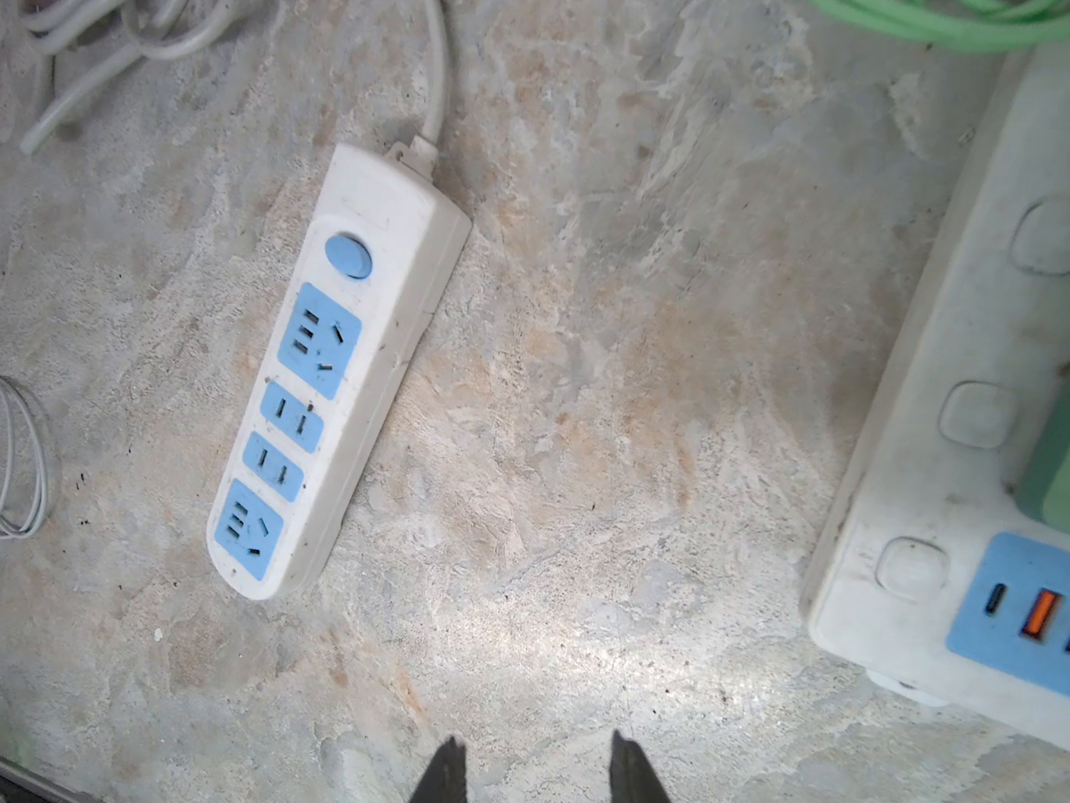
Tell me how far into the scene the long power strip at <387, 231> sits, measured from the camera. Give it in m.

0.199

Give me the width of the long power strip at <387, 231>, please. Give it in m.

0.058

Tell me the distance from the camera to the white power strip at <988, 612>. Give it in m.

0.144

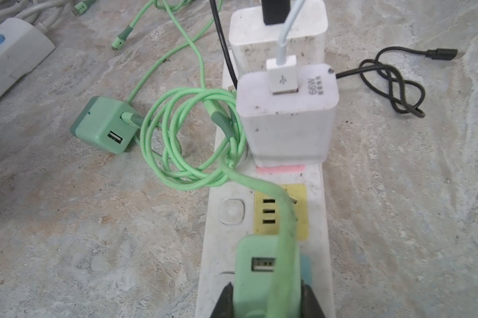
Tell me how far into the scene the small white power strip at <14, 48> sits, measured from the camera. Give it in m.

0.252

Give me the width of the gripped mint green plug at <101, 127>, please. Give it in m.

0.049

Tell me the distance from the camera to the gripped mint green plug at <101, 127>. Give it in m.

0.185

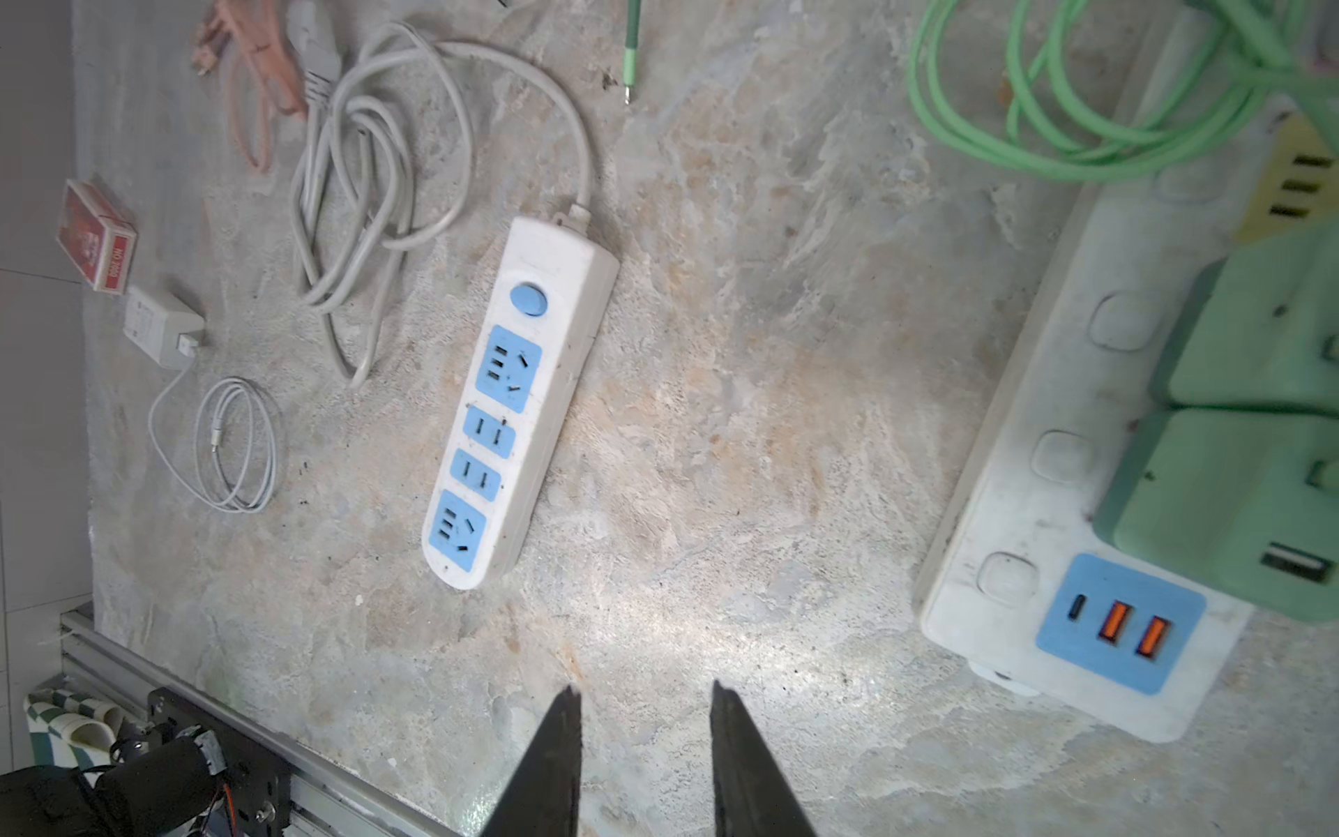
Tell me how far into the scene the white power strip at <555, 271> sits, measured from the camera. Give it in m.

0.231

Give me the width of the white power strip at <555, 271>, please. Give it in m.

0.057

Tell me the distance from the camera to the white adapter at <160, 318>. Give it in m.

0.384

